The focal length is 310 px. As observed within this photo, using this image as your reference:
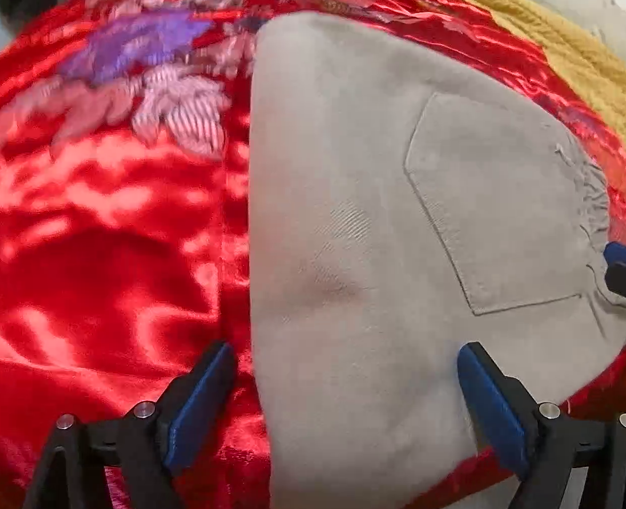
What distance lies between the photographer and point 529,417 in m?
0.059

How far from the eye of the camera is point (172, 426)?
65 mm

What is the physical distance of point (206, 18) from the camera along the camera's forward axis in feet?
0.888

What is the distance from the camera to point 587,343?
0.427 feet

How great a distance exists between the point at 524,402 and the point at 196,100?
231mm

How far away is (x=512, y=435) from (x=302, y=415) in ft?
0.218

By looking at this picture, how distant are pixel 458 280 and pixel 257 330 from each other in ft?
0.299

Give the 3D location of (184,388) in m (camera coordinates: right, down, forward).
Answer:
(-0.039, 0.039, 0.080)

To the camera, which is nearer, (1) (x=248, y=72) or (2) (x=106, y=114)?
(2) (x=106, y=114)

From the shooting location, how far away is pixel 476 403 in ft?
0.285

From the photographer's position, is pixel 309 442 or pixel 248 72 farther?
pixel 248 72

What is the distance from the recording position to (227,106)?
0.181m

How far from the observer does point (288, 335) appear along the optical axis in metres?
0.107

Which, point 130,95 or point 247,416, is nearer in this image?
point 247,416

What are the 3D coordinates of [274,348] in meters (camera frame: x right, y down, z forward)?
(-0.014, 0.033, 0.107)

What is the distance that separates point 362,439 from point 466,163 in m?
0.152

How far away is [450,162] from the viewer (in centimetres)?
15.5

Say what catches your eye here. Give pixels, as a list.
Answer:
- red satin bedspread [69,229]
- yellow knitted blanket [614,94]
